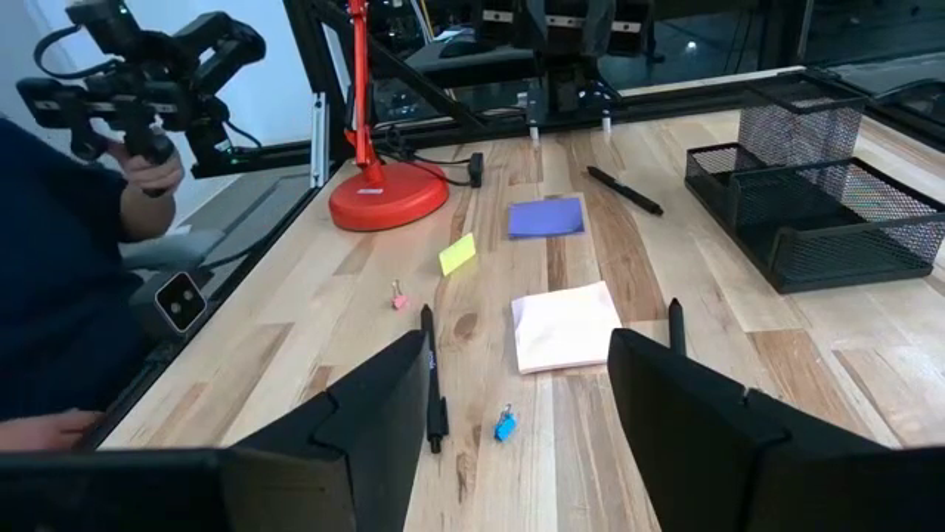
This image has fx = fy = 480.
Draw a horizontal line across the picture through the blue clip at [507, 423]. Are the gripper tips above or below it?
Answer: In the picture, the gripper tips are above the blue clip at [507, 423].
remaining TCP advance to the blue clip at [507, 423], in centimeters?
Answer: Approximately 14.3 centimeters.
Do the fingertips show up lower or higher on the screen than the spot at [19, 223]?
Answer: The fingertips are lower in the picture.
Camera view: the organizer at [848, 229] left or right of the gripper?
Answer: For the organizer at [848, 229], it's right.
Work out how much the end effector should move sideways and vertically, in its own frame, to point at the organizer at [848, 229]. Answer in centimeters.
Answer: It's 24.4 centimeters right and 3.7 centimeters down.
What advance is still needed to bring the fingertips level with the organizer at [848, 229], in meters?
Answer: The organizer at [848, 229]: 0.225 meters.
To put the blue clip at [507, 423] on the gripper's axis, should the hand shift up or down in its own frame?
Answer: The gripper should go down.
